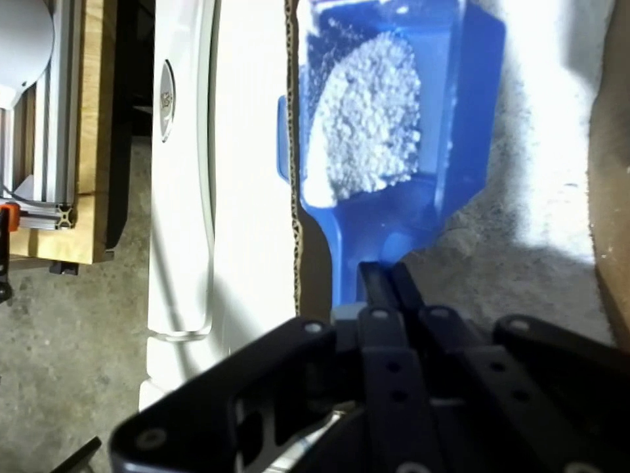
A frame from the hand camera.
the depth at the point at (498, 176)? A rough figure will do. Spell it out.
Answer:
Thirty-five centimetres.
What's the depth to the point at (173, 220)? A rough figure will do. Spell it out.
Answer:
Fifty-four centimetres.
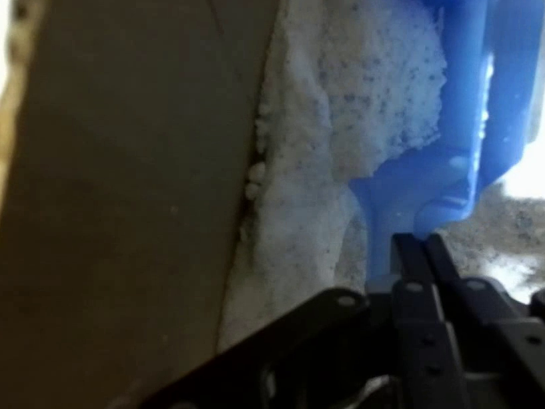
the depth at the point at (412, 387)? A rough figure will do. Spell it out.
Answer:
Eight centimetres.
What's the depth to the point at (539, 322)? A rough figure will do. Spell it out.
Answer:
Ten centimetres.
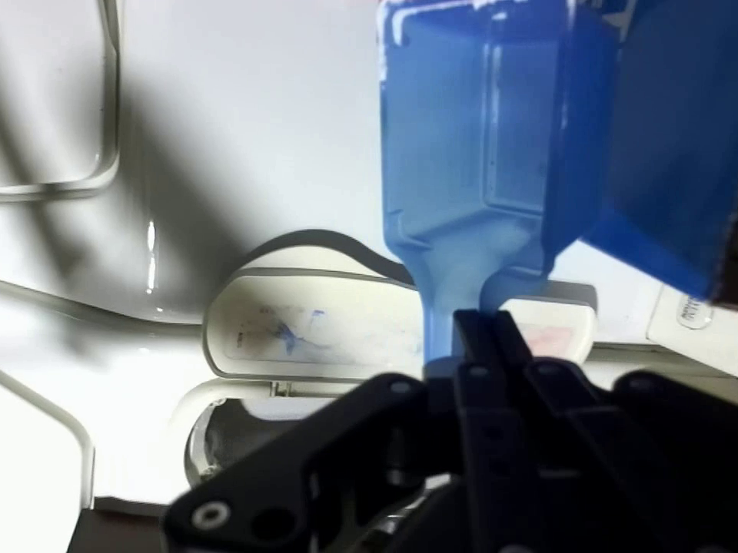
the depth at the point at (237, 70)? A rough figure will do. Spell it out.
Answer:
Thirty-four centimetres.
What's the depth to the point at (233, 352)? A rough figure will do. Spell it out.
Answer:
Thirty-nine centimetres.
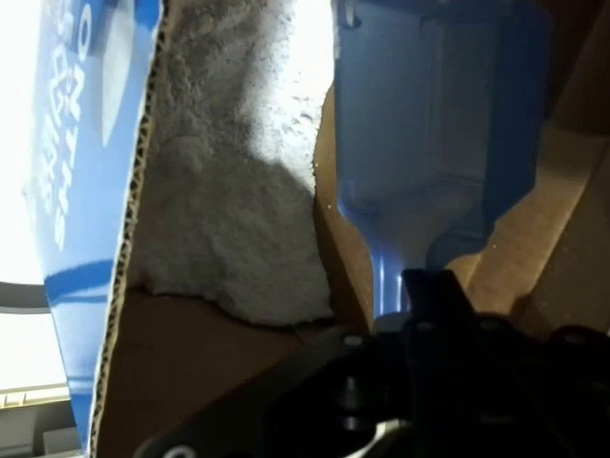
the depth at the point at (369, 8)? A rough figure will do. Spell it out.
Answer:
Sixteen centimetres.
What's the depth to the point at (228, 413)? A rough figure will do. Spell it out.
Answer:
Ten centimetres.
